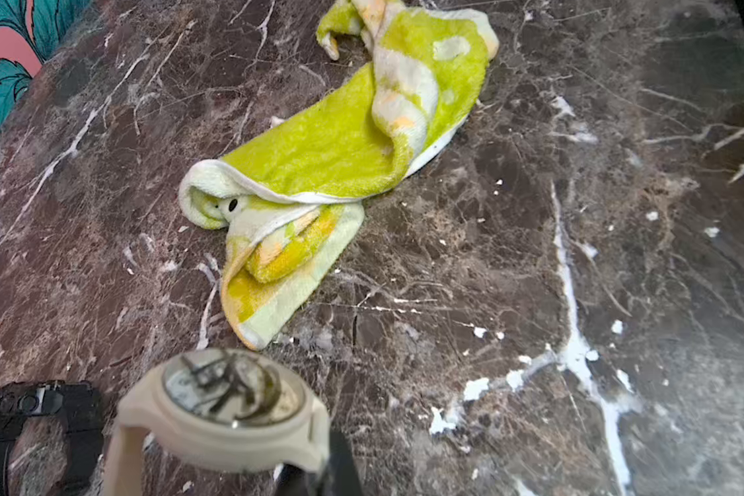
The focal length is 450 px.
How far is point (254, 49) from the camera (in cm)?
45.6
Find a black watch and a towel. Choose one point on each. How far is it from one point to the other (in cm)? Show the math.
Black watch: pixel (51, 399), depth ~ 25.6 cm
Towel: pixel (285, 189), depth ~ 29.3 cm
Gap across the image ~ 17.4 cm
Depth gap = 29.3 - 25.6 = 3.7 cm
Total distance = sqrt(gap across the image**2 + depth gap**2) = sqrt(17.4**2 + 3.7**2) = 17.8 cm
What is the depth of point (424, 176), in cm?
31.1
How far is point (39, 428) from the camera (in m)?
0.30
